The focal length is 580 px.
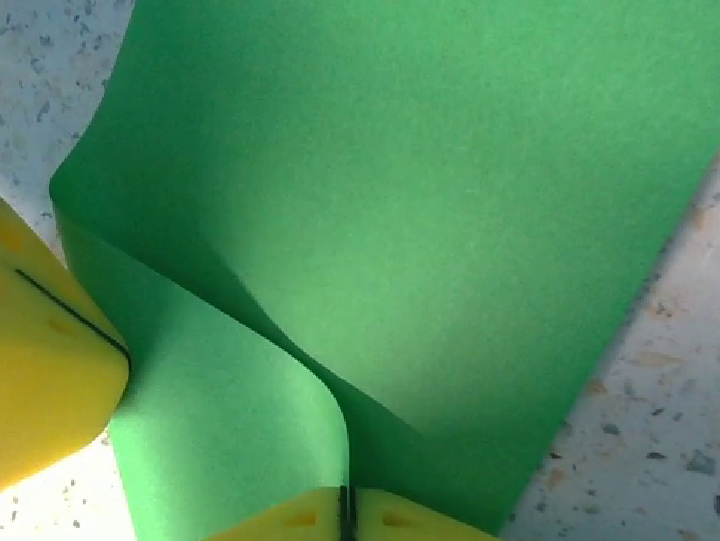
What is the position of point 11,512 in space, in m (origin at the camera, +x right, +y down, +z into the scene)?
(-0.079, 0.054, 0.125)

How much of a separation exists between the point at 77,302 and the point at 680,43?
3.67 inches

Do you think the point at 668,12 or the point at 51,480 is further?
the point at 51,480

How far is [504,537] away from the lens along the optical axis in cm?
8.5

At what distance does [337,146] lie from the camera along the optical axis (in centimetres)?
9.4

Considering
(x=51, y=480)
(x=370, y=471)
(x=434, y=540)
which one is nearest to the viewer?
(x=434, y=540)

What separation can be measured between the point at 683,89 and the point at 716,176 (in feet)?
0.04

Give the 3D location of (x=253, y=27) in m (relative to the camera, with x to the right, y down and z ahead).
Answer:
(-0.018, -0.041, 0.100)

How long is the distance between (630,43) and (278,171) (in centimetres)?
5.4

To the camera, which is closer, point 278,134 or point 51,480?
point 278,134

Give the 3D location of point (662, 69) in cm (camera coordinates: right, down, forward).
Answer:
(3.9, -2.6, 7.7)

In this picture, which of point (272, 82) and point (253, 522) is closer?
point (253, 522)

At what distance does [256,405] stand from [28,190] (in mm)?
69

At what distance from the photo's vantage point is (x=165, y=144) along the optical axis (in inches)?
4.19

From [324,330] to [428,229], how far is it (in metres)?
0.02

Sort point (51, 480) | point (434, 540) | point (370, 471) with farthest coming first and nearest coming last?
point (51, 480)
point (370, 471)
point (434, 540)

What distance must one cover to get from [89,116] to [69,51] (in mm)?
14

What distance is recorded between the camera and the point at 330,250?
0.310 feet

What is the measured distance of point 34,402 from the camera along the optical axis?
72 millimetres

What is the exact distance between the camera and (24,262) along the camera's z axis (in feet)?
0.27

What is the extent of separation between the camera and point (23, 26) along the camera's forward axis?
12.1 centimetres

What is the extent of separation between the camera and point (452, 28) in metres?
0.09

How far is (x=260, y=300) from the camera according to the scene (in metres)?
0.10
